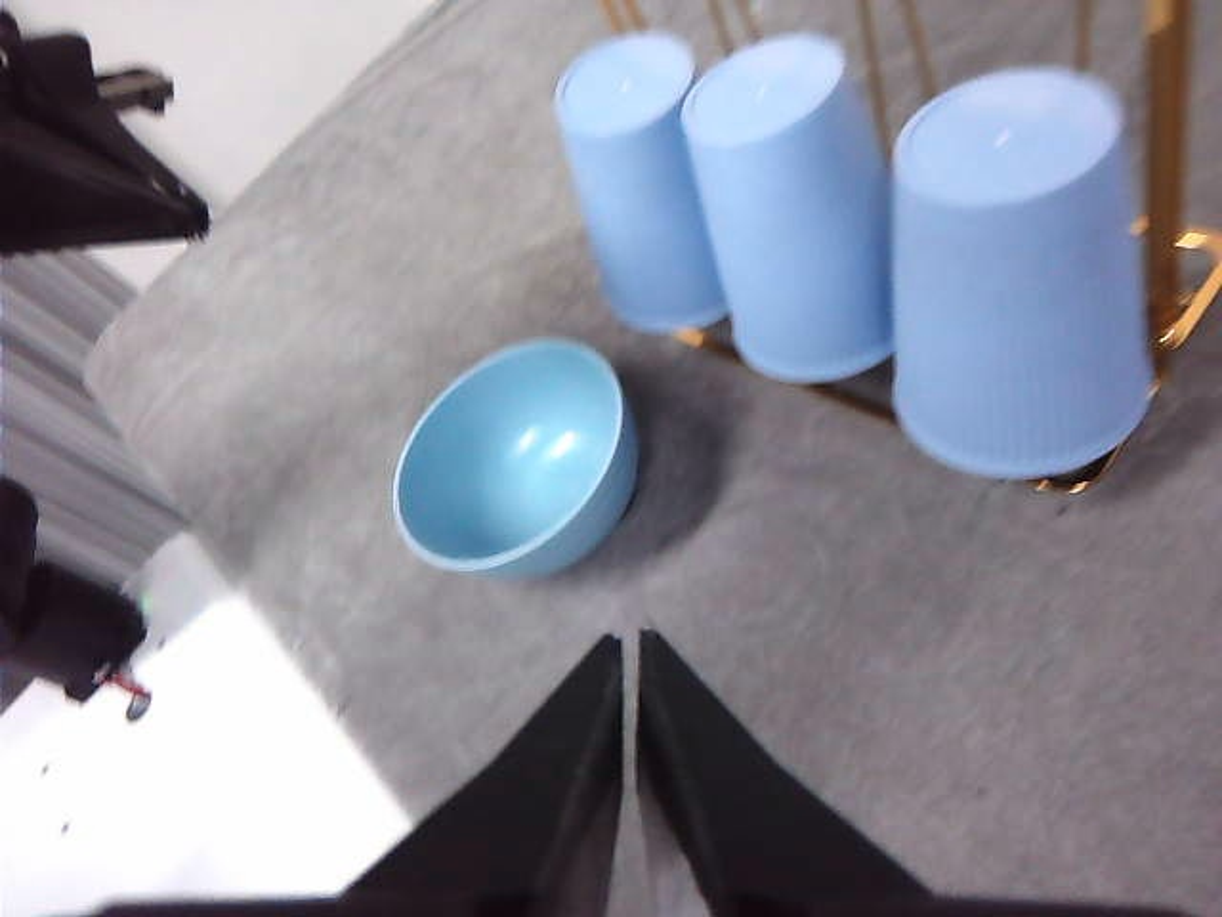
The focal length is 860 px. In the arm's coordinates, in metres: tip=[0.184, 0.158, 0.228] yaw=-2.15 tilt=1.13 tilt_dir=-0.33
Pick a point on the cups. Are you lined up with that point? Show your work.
Cups: at (1003, 268)
Where the gripper would land, going straight down: below the picture
Gap right in the picture ≈ 0.074 m
Gap up in the picture ≈ 0.136 m
Picture right, in the arm's axes = (cos(yaw), sin(yaw)) = (cos(-2.15), sin(-2.15)) = (-0.547, -0.837)
Picture up, in the arm's axes = (-sin(yaw), cos(yaw)) = (0.837, -0.547)
Move = gap right · picture right + gap up · picture up = 0.074 · (-0.547, -0.837) + 0.136 · (0.837, -0.547) = (0.073, -0.136) m
Target = tip + move = (0.184, 0.158) + (0.073, -0.136) = (0.257, 0.022) m
Length of the move = √(0.073² + (-0.136)²) = 0.154 m
Lined up (within 0.02 m)? 0.154 ≥ 0.02, so no
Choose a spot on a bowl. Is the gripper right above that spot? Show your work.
Bowl: at (516, 459)
Where the gripper would land, going straight down: below the picture
Gap right in the picture ≈ -0.153 m
Gap up in the picture ≈ 0.221 m
Picture right, in the arm's axes = (cos(yaw), sin(yaw)) = (cos(-2.15), sin(-2.15)) = (-0.547, -0.837)
Picture up, in the arm's axes = (-sin(yaw), cos(yaw)) = (0.837, -0.547)
Move = gap right · picture right + gap up · picture up = -0.153 · (-0.547, -0.837) + 0.221 · (0.837, -0.547) = (0.269, 0.007) m
Target = tip + move = (0.184, 0.158) + (0.269, 0.007) = (0.453, 0.165) m
Length of the move = √(0.269² + 0.007²) = 0.269 m
Lined up (within 0.02 m)? 0.269 ≥ 0.02, so no
